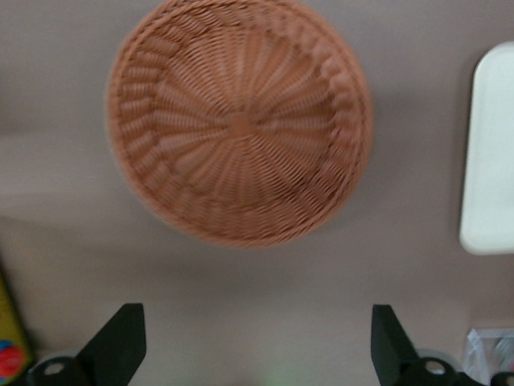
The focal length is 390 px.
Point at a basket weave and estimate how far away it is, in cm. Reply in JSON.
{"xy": [240, 106], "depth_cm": 46.9}
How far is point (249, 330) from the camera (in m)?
0.601
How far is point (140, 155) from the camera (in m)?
0.465
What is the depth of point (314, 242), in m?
0.538
